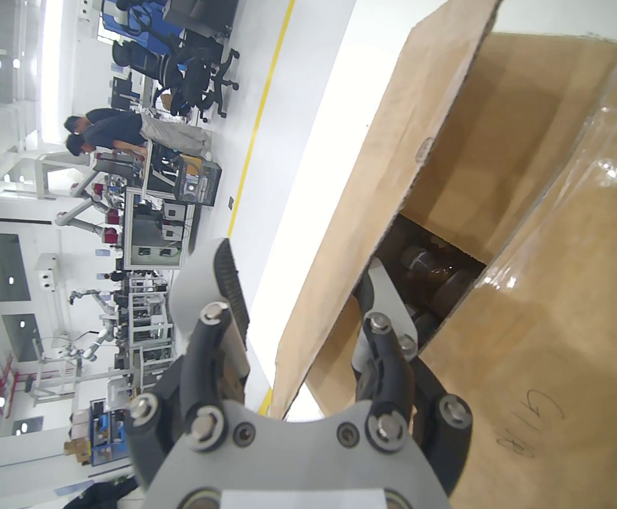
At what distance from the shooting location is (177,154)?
2826 mm

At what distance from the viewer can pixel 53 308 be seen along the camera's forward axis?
4099mm

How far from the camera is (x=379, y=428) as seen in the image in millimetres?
57

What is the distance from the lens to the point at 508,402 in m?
0.114

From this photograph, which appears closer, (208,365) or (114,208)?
(208,365)

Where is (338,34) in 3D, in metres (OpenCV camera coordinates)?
(0.171, -1.263, 1.380)

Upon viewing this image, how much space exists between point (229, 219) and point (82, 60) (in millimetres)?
3881

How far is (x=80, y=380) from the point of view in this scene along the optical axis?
389.3 cm

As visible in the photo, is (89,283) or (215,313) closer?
(215,313)

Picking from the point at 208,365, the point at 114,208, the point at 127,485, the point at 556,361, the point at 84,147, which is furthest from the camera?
the point at 114,208

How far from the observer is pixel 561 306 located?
0.337 ft

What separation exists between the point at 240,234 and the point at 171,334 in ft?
11.493

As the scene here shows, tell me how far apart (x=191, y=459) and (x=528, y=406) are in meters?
0.145

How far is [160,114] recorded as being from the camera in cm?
378.5

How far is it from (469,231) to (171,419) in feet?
0.615

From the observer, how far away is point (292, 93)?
1.709 meters

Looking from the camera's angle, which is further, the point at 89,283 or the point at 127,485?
the point at 89,283

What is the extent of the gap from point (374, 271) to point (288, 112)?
1.923 meters

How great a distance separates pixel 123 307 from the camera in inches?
169.72

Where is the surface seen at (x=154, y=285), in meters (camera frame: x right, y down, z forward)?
(-3.170, 0.647, 4.849)

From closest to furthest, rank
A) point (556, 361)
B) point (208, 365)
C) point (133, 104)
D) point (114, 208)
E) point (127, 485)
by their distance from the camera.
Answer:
point (208, 365) → point (556, 361) → point (127, 485) → point (114, 208) → point (133, 104)

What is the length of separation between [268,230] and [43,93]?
15.459ft

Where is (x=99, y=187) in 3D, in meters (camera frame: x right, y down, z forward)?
(-2.644, -0.849, 2.902)
